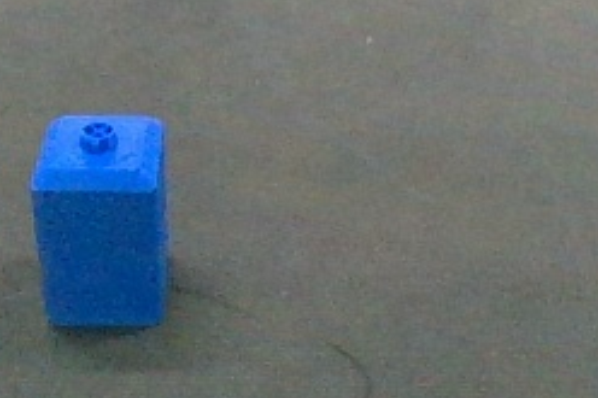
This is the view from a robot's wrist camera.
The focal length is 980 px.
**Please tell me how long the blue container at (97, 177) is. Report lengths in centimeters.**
It comes to about 8.3 cm.

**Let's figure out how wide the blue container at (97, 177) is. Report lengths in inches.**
About 1.9 in.

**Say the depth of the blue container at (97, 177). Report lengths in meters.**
Estimated at 0.352 m.

